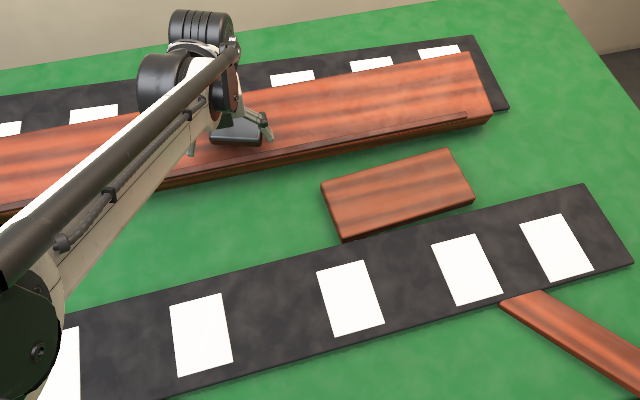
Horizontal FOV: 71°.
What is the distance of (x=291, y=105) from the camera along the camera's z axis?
3.006ft

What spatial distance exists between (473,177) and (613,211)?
27.8cm

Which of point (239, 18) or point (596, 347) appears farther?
point (239, 18)

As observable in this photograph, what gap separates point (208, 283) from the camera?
796mm

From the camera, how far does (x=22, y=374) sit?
213 millimetres

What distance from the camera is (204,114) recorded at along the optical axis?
543 millimetres

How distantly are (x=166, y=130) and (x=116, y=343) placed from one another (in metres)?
0.483

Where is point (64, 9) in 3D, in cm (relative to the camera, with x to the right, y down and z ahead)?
(-73.1, -54.5, 128.4)

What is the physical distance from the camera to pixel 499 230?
854 mm

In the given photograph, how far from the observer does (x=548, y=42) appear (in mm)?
1122

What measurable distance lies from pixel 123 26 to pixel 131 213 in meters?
1.225

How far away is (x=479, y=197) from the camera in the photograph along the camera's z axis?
0.906 metres

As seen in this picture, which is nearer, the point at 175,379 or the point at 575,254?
the point at 175,379

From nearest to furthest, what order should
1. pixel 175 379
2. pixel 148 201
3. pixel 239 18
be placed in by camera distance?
pixel 175 379 < pixel 148 201 < pixel 239 18

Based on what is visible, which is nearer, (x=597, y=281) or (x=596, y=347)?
(x=596, y=347)

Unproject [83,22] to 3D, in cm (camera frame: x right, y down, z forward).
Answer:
(-70.2, -52.7, 133.3)

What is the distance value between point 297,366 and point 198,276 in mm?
241

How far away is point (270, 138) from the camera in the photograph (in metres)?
0.836

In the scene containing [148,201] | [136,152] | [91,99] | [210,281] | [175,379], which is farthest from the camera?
[91,99]

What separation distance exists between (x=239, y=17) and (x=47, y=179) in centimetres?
85.7

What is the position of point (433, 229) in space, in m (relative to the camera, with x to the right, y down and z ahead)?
(0.216, 0.056, 0.853)

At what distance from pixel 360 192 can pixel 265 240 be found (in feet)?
0.673

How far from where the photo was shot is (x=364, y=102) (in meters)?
0.927
